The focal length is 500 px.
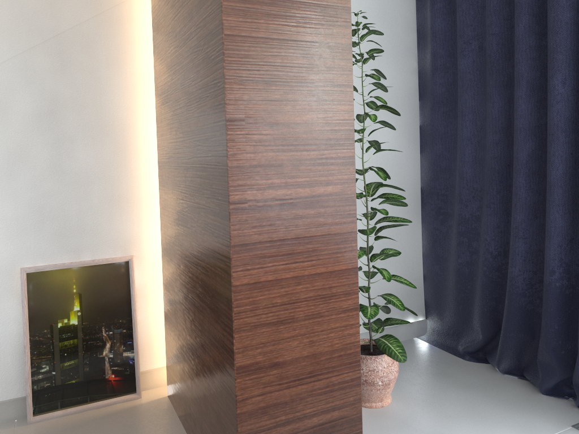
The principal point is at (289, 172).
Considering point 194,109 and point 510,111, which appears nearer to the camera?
point 194,109

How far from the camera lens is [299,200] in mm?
1604

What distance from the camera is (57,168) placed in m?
2.35

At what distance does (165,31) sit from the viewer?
2.15 m

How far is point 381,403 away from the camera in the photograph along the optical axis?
2302 mm

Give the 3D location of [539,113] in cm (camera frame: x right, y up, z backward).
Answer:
(121, 29, -241)

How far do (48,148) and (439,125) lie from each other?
6.94 feet

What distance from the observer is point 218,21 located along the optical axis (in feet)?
4.95

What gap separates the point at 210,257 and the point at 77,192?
103 cm

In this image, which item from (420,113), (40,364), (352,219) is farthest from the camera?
(420,113)

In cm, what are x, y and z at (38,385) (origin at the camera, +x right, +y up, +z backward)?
(-115, -97, -228)

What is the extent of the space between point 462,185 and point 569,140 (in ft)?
2.17

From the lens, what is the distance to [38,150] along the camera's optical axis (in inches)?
91.1

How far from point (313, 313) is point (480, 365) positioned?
61.1 inches

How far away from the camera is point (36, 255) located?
7.60 ft

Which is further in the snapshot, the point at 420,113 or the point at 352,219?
the point at 420,113

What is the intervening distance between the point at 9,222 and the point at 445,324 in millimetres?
2442

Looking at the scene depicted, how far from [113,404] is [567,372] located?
214 cm

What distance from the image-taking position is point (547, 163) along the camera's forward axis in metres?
2.30

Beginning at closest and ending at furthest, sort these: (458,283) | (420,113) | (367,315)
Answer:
1. (367,315)
2. (458,283)
3. (420,113)

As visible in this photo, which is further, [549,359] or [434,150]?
[434,150]

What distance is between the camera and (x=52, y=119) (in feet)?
7.66

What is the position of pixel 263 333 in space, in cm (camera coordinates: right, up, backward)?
(-8, -50, -156)
